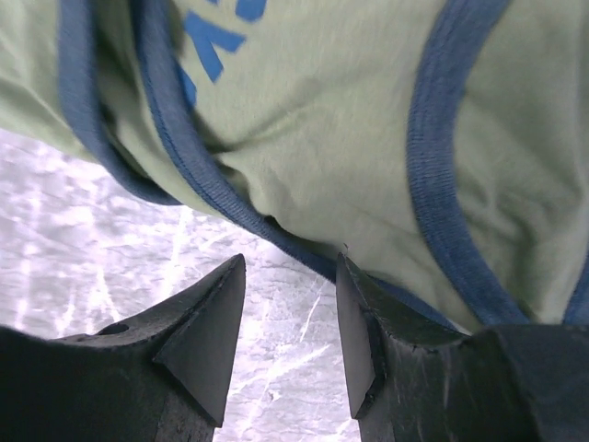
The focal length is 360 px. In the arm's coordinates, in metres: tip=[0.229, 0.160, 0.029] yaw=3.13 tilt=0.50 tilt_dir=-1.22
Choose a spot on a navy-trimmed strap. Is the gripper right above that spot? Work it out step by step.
Navy-trimmed strap: at (76, 39)
Where the gripper would land: (295, 250)
Gap right in the picture ~ -0.070 m
Gap up in the picture ~ 0.084 m
Picture right, in the arm's axes = (cos(yaw), sin(yaw)) = (cos(3.13), sin(3.13)) = (-1.000, 0.012)
Picture up, in the arm's axes = (-sin(yaw), cos(yaw)) = (-0.012, -1.000)
Move = gap right * picture right + gap up * picture up = -0.070 * (-1.000, 0.012) + 0.084 * (-0.012, -1.000) = (0.069, -0.085) m
New position = tip + move = (0.229, 0.160) + (0.069, -0.085) = (0.298, 0.075) m
Distance to move = sqrt(0.069**2 + (-0.085)**2) = 0.109 m
Lined up (within 0.02 m)? 0.109 >= 0.02, so no
